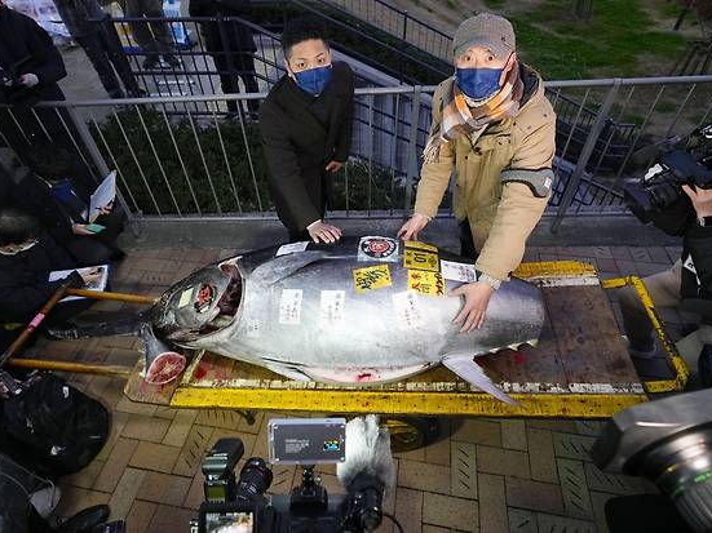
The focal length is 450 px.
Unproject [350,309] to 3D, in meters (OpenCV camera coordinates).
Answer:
(-0.03, 0.22, 2.36)

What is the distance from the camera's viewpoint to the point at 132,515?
271cm

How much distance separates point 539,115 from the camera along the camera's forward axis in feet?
6.85

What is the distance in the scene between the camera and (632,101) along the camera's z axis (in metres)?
10.2

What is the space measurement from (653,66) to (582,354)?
1170 centimetres

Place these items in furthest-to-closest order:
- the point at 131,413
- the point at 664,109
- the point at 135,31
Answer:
1. the point at 664,109
2. the point at 135,31
3. the point at 131,413

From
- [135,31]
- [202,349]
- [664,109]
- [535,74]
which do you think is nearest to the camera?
[535,74]

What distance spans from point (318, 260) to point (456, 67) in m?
1.20

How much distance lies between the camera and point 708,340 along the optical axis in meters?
2.46

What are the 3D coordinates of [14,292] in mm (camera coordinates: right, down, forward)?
(-2346, 178, 3106)

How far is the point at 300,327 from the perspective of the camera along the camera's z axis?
7.82 feet

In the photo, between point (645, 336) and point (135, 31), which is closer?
point (645, 336)

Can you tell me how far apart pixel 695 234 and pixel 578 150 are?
6.48 meters

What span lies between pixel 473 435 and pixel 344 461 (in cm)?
177

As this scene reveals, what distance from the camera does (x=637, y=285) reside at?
2.80m

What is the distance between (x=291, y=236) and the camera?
12.0ft

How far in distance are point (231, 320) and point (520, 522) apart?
2.02 meters

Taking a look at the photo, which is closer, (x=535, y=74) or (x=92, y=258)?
(x=535, y=74)

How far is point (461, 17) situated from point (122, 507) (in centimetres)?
1498

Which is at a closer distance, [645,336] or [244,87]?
[645,336]

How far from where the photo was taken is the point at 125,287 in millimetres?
4088

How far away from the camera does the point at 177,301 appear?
8.58 feet

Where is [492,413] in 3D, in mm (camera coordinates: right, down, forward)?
(694, 747, 2288)
